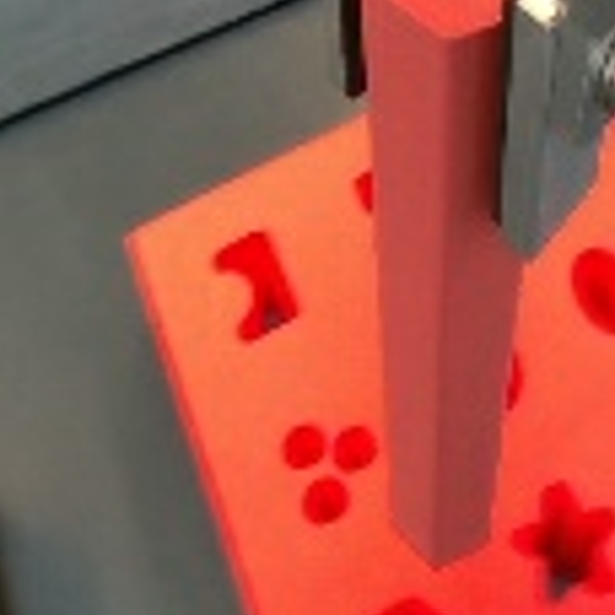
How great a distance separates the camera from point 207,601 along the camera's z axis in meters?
0.363

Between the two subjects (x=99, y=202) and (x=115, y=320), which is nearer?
(x=115, y=320)

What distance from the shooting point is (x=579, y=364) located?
34.0 cm

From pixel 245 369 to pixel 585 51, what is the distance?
0.258m

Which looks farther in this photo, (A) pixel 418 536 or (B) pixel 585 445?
(B) pixel 585 445

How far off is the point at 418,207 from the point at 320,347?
0.709 ft

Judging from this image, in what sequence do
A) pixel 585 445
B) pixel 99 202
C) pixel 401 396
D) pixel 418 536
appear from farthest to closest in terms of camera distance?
pixel 99 202 → pixel 585 445 → pixel 418 536 → pixel 401 396

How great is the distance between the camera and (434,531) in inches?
8.55

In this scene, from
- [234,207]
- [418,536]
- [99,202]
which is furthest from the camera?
[99,202]

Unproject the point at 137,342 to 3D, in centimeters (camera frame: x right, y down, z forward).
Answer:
(-8.1, 1.3, 42.2)

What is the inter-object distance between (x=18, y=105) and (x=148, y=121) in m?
0.071

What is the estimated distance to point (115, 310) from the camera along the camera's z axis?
0.431m

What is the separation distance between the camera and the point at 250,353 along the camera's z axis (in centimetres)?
35.7

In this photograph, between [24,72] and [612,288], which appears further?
[24,72]

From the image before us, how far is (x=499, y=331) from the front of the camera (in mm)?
167

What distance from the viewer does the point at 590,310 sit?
1.272 ft

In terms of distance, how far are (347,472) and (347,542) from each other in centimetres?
3.1

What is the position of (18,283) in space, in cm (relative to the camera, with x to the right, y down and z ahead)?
(-14.3, -0.9, 44.3)

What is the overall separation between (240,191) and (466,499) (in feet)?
0.695

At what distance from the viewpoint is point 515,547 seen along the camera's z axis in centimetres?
31.0

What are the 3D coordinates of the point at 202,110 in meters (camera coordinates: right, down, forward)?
(-0.058, -0.084, 0.485)

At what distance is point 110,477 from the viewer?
39.2cm

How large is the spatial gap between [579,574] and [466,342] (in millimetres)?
206
